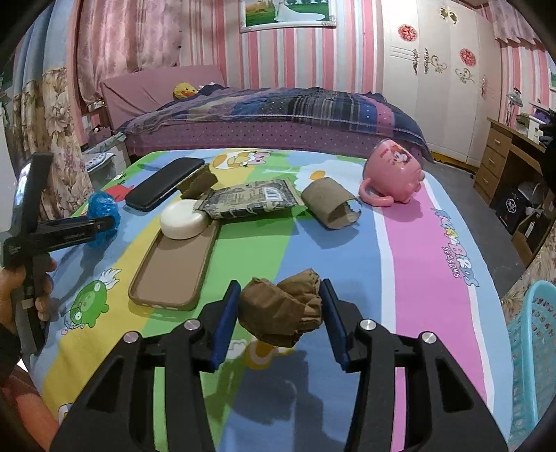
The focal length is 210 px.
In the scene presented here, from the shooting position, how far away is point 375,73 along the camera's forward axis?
79.00 inches

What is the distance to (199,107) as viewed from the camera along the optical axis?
3.662 ft

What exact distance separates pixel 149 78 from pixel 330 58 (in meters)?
2.185

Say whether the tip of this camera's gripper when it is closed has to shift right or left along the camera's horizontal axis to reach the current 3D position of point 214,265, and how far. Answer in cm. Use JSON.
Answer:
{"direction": "left", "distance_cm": 6.3}

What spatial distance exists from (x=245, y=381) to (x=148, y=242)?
19.5 cm

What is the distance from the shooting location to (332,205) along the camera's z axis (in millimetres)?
216

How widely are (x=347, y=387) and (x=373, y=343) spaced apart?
8.4cm

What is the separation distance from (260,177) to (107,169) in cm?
94.4

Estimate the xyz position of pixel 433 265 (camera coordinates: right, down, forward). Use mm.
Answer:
(163, 40, 180)

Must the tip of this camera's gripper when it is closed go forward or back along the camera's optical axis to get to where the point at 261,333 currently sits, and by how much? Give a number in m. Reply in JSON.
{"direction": "back", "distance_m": 0.022}

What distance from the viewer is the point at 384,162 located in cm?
24.9

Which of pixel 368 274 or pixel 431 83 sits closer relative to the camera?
pixel 368 274

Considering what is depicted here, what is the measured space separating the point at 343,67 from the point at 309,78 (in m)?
0.486

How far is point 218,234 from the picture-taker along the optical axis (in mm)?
233

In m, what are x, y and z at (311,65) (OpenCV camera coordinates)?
(0.426, -2.148, 2.212)

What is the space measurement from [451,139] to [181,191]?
2687 millimetres

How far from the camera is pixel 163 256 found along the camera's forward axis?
0.671 ft

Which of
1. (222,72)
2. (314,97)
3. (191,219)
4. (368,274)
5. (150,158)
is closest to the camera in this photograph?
(368,274)

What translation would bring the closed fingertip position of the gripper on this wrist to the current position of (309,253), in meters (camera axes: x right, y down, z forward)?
(0.029, -0.011, 0.078)

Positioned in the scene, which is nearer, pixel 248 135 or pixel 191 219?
pixel 191 219

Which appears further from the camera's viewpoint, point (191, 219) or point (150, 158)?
point (150, 158)

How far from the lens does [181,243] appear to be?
22.1 centimetres

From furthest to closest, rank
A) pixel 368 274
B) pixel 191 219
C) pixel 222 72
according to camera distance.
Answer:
1. pixel 222 72
2. pixel 191 219
3. pixel 368 274

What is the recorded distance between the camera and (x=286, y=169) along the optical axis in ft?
1.137

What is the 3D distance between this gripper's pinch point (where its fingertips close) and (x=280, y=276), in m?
0.058

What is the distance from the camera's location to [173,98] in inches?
72.16

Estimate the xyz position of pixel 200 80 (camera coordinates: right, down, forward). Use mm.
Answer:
(-1027, -1933, 2172)
